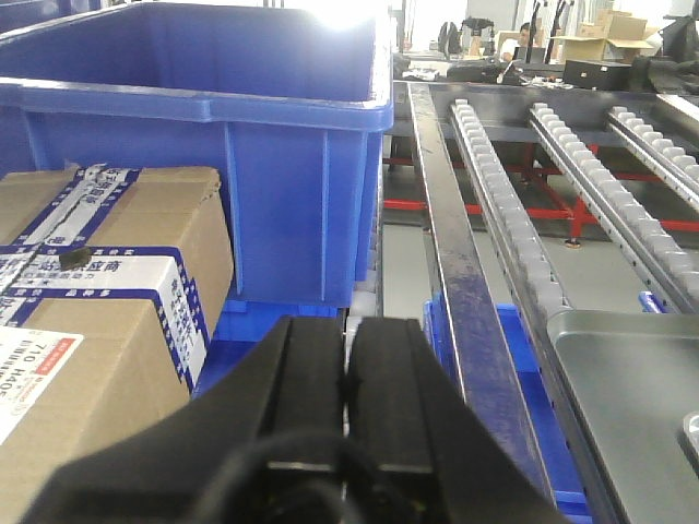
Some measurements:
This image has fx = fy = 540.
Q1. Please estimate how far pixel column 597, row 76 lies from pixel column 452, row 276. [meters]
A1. approx. 0.831 meters

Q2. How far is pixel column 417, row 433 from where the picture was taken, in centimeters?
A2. approx. 7.7 centimeters

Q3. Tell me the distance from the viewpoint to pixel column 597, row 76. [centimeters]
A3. approx. 107.2 centimeters

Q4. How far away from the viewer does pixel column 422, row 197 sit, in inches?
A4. approx. 24.5 inches

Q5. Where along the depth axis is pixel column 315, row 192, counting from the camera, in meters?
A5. approx. 0.366 meters

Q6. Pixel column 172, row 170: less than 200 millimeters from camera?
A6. no

